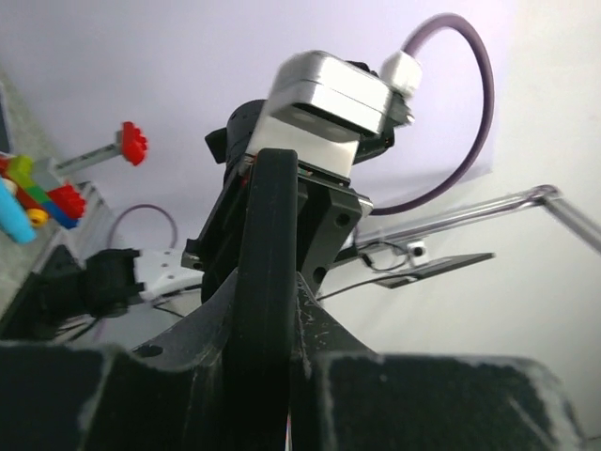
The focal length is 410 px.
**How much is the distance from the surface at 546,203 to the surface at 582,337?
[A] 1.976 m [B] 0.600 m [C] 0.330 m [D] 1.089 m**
D

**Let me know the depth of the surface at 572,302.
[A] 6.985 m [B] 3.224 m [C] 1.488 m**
C

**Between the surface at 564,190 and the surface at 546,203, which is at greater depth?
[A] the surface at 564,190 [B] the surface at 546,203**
A

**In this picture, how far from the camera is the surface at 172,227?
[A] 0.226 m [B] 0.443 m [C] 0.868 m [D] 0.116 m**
C

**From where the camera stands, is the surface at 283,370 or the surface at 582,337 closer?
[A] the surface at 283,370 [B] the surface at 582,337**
A

